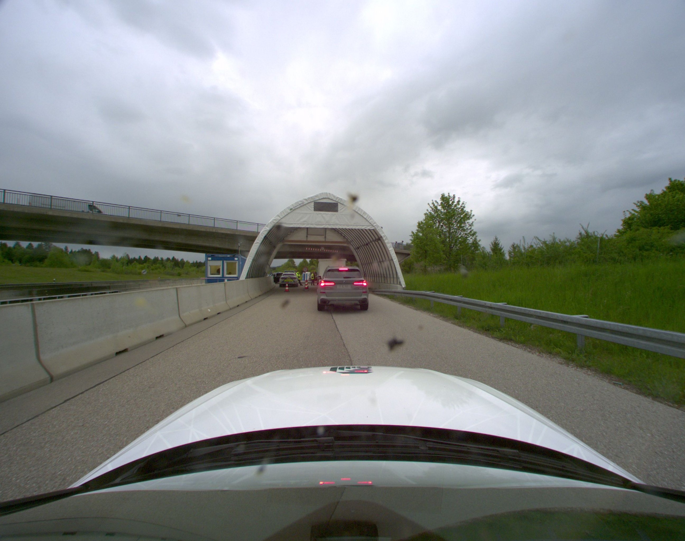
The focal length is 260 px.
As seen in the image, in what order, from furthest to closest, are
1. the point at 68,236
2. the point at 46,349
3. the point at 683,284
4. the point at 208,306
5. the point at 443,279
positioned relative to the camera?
the point at 68,236 → the point at 443,279 → the point at 208,306 → the point at 683,284 → the point at 46,349

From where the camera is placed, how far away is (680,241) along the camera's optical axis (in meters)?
9.49

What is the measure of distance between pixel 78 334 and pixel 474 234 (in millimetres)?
33610

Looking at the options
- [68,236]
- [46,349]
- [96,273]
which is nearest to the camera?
[46,349]

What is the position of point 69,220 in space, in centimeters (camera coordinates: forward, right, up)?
(2325, -2515, 438)

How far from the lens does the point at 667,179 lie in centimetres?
1465

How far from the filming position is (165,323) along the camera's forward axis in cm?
653

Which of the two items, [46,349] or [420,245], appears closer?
[46,349]

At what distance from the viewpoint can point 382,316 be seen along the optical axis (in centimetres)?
859

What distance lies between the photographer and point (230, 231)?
99.2 ft

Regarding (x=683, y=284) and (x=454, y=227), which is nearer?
(x=683, y=284)

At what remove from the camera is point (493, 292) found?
9871 mm

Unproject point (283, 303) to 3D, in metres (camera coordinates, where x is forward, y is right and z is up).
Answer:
(12.45, -3.12, -1.64)

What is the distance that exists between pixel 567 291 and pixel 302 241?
863 inches

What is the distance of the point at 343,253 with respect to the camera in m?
43.2

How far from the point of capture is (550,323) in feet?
16.0

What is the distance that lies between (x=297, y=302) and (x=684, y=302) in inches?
474

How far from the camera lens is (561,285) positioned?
8.17 m

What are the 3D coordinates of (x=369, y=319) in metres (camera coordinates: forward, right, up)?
(8.09, 0.70, -1.57)

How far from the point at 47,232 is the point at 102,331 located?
3452 cm

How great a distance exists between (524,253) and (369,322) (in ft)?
48.6

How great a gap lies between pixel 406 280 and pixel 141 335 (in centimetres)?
1607
